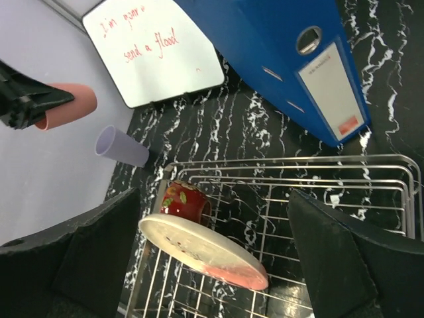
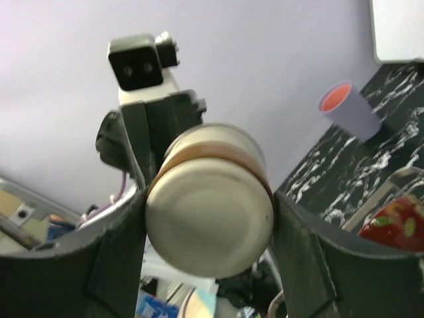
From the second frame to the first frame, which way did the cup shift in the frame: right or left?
Left

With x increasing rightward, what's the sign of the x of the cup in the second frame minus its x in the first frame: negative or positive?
Positive

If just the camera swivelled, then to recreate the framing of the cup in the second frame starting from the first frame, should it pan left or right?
Left

